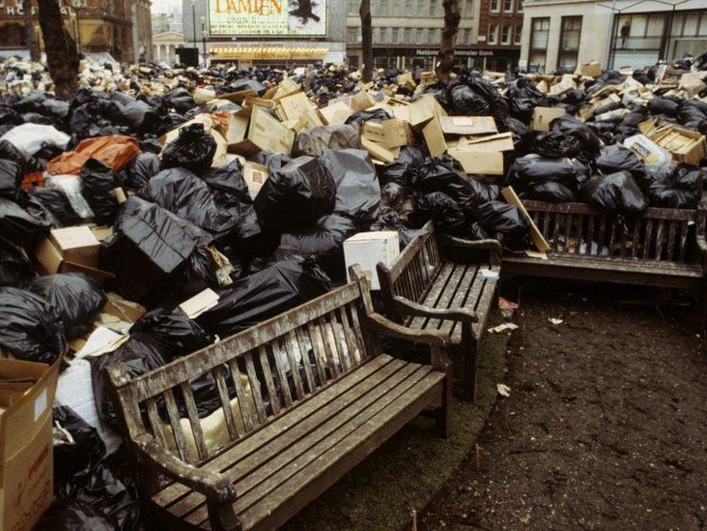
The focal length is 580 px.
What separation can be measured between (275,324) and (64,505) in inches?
44.7

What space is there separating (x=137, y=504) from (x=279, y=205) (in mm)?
2085

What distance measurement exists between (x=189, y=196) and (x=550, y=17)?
105 ft

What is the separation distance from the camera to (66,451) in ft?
7.68

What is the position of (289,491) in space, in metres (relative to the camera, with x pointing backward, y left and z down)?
(-2.17, 0.24, 0.85)

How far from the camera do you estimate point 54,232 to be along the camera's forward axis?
12.0 ft

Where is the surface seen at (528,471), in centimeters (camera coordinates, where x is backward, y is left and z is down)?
(-305, -90, 106)

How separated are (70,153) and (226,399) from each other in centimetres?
329

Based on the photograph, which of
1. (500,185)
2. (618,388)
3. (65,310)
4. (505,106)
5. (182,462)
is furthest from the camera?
(505,106)

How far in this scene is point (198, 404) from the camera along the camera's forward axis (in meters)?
2.69

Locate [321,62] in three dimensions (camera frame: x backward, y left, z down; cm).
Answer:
(-4427, 250, -1545)

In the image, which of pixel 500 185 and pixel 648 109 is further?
pixel 648 109

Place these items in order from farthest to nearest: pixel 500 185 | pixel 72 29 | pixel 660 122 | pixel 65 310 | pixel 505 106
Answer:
pixel 72 29 → pixel 660 122 → pixel 505 106 → pixel 500 185 → pixel 65 310

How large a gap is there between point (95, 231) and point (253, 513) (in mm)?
2817

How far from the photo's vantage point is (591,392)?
3800 millimetres

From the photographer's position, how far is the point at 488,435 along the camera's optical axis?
10.9 ft

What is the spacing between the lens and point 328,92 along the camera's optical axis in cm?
1795

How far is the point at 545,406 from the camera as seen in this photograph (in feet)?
11.9

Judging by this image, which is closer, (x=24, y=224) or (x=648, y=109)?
(x=24, y=224)

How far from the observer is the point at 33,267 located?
11.5ft

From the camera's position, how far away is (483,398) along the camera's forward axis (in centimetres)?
361

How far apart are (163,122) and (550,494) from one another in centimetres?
589

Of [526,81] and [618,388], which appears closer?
[618,388]
